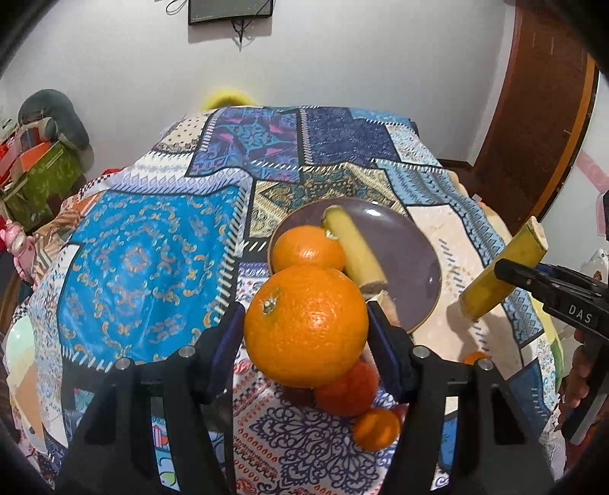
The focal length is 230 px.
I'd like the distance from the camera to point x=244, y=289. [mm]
219
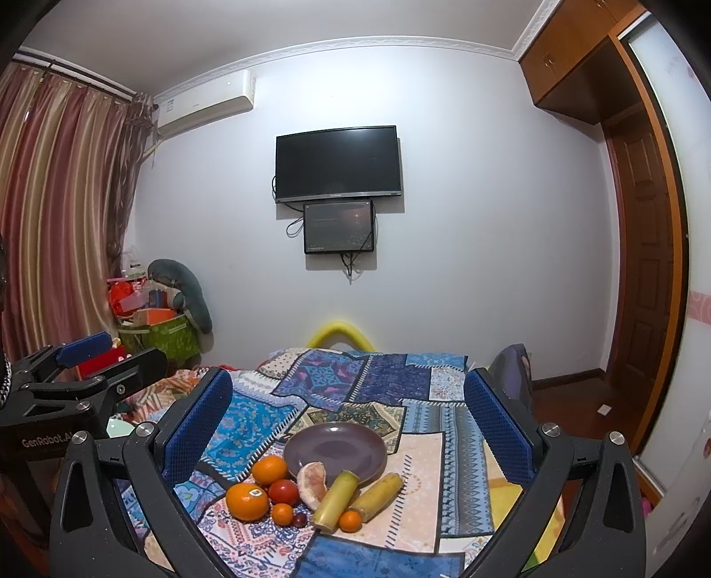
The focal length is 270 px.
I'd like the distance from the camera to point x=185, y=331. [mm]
1572
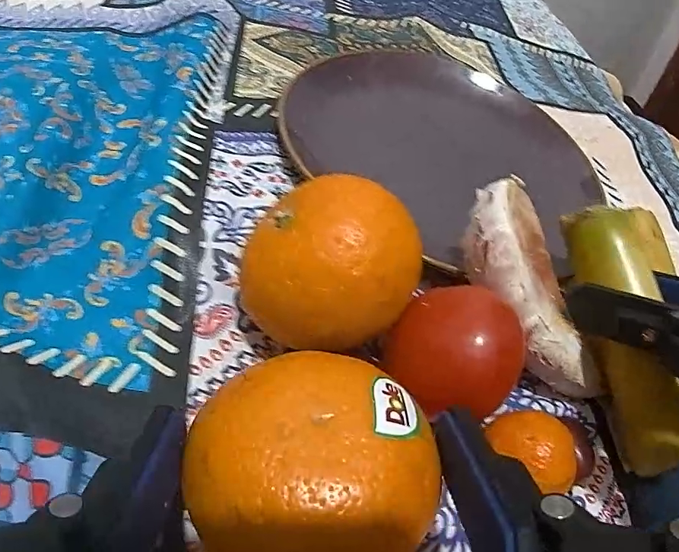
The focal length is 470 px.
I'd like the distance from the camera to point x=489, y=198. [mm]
177
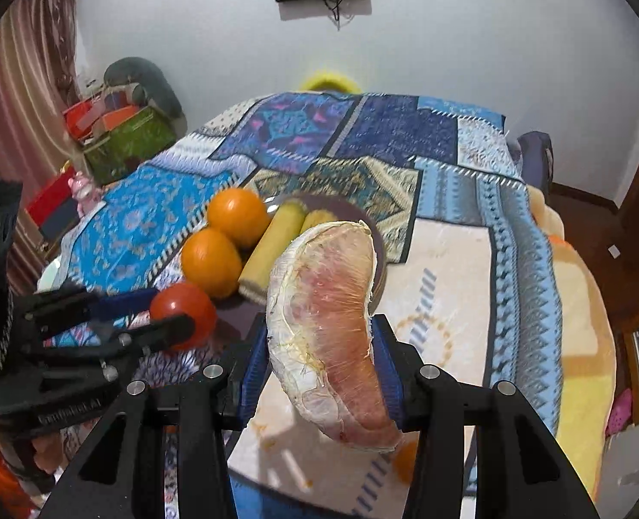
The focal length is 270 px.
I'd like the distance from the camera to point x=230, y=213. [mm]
236
